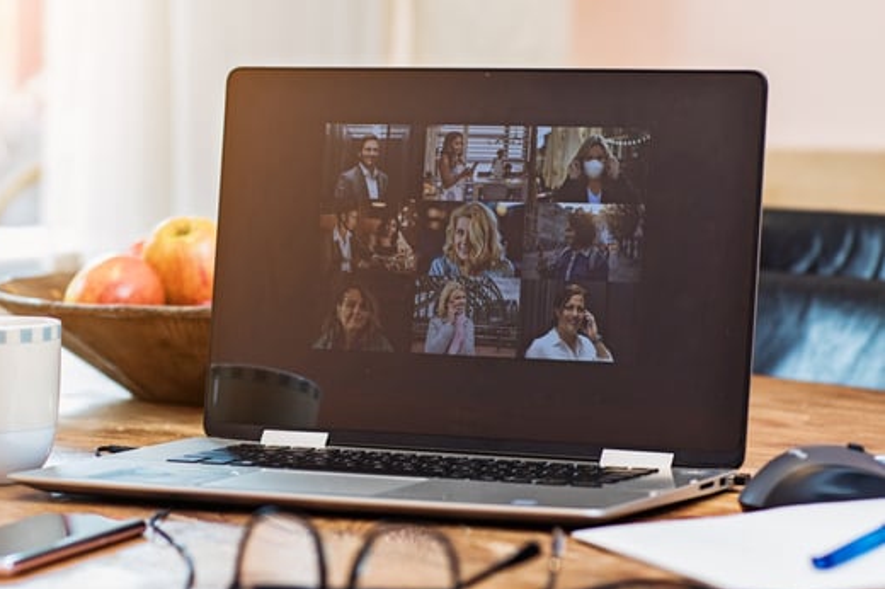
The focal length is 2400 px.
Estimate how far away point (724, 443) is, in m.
1.408
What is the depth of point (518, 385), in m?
1.443
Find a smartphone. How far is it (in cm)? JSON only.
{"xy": [22, 545], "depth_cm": 124.1}
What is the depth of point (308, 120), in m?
1.511
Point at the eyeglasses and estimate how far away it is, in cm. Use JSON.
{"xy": [373, 581], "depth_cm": 119.2}
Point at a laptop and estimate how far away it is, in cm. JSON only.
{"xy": [472, 298], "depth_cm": 145.6}
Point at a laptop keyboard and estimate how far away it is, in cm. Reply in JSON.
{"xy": [414, 463], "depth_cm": 142.1}
